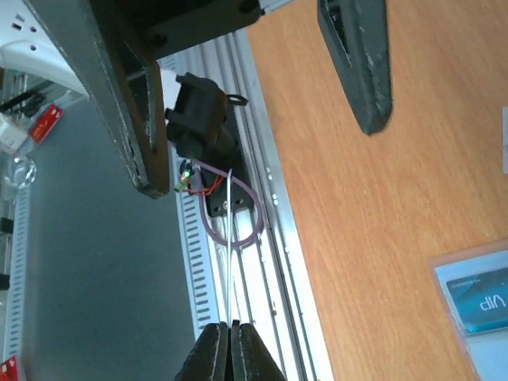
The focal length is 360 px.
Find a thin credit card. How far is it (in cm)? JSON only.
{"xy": [486, 298], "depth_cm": 36.0}
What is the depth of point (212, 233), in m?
0.511
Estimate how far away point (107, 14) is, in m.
0.106
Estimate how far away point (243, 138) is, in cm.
55.1
